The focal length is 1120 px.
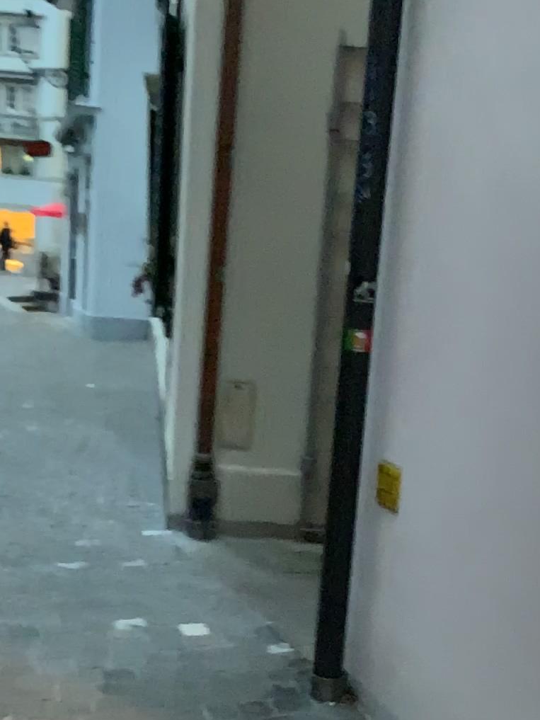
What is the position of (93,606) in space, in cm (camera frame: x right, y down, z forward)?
(-62, 86, 390)

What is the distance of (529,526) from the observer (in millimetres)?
2397

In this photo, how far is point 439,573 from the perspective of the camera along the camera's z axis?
2796 mm

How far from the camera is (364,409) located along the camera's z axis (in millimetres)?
3163

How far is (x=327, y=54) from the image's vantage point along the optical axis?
4849 mm

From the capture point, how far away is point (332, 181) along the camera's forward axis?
4.89 m

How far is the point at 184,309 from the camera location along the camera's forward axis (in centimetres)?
488

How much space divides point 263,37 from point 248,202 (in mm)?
685

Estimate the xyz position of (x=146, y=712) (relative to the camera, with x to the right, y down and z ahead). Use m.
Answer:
(-0.34, 0.97, 3.06)

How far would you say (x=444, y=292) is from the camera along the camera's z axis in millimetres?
2875

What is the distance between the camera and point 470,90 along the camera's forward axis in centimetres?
279

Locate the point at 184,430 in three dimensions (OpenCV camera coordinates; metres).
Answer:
(-0.38, 0.31, 4.94)

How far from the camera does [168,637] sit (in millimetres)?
3649
